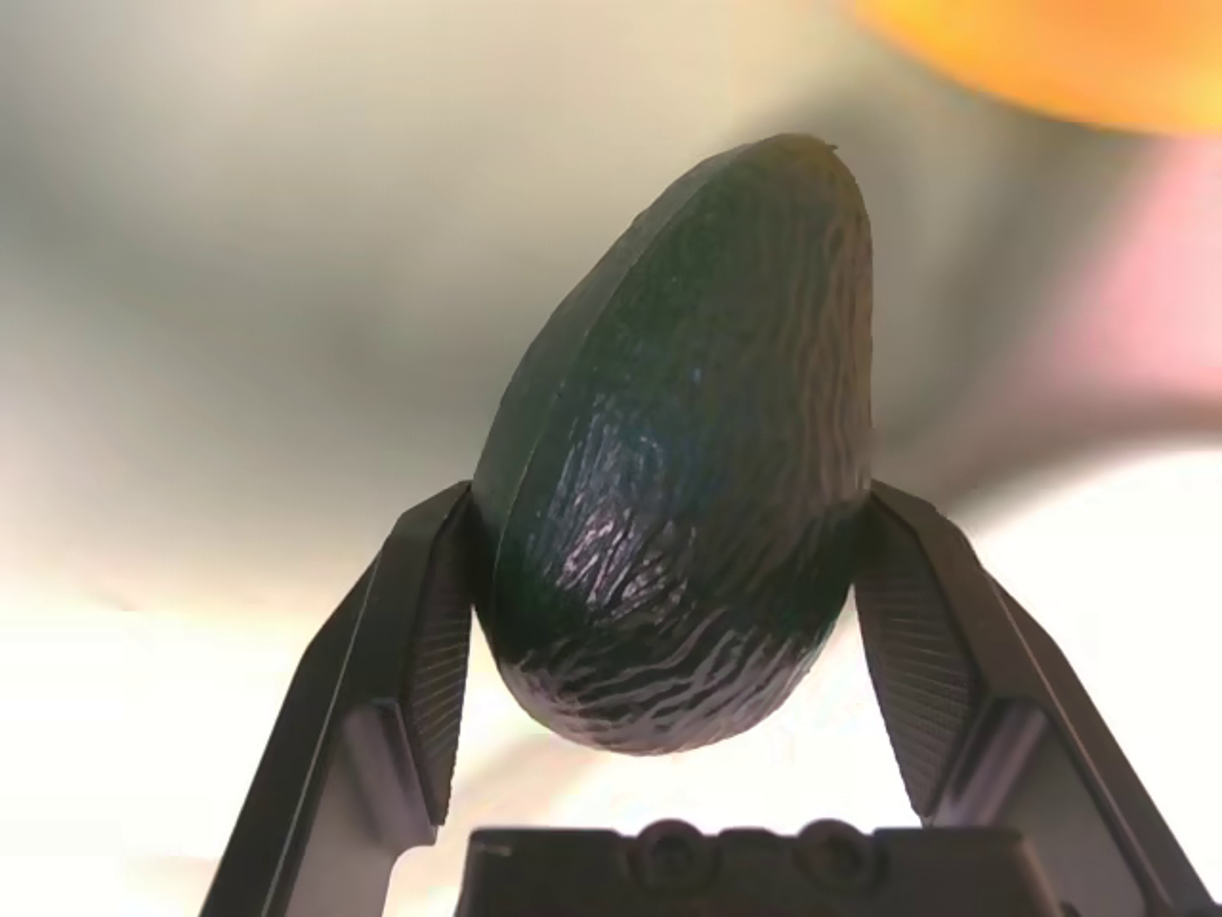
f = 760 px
Looking at this picture, how long is the avocado at column 673, row 482? Answer: about 88 mm
Tell me how wide the avocado at column 673, row 482 is. Answer: about 60 mm
Please report the distance between the lens and the avocado at column 673, row 482. Answer: about 100 mm
